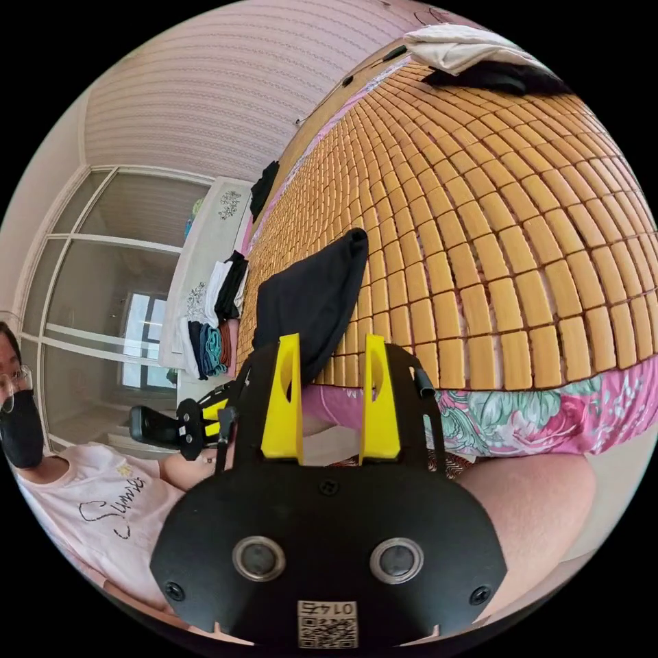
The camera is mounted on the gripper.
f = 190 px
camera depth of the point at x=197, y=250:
45.6 inches
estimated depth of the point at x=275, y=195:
32.6 inches
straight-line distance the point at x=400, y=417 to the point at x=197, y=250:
64.9 inches
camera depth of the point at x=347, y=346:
9.0 inches
